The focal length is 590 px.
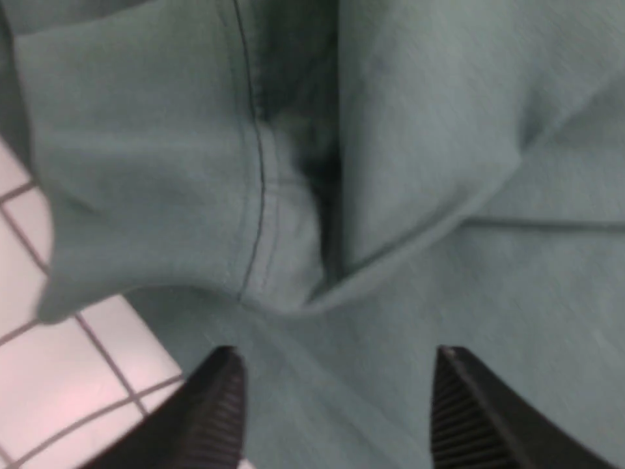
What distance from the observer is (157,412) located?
8.9 centimetres

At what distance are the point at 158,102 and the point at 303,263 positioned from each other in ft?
0.201

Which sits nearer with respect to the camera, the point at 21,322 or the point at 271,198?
the point at 271,198

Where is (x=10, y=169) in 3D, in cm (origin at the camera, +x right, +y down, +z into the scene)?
(-9.0, -1.9, 17.8)

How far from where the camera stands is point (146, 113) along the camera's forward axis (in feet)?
0.528

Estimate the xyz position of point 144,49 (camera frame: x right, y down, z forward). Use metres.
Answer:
(-0.044, -0.049, 0.158)

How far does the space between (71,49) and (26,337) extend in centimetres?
9.5

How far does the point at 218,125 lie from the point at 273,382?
8.9cm

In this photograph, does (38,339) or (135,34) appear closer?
(135,34)

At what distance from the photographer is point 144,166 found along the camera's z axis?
158 mm

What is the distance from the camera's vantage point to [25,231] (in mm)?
185

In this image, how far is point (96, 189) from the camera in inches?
6.36

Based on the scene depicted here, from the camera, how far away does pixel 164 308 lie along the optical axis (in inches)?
7.67

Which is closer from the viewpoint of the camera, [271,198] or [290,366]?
[271,198]

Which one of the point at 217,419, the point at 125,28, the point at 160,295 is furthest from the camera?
the point at 160,295

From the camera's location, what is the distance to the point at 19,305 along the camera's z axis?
192 mm

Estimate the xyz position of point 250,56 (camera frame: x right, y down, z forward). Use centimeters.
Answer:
(-1.6, -4.8, 15.9)

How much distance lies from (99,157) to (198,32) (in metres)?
0.042

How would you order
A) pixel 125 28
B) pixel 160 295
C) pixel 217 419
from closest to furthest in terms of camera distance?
pixel 217 419, pixel 125 28, pixel 160 295

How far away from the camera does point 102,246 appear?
16.7cm

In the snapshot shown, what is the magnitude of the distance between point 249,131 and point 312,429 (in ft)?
0.348

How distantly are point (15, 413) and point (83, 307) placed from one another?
0.047 m

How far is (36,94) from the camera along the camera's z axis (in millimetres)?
162
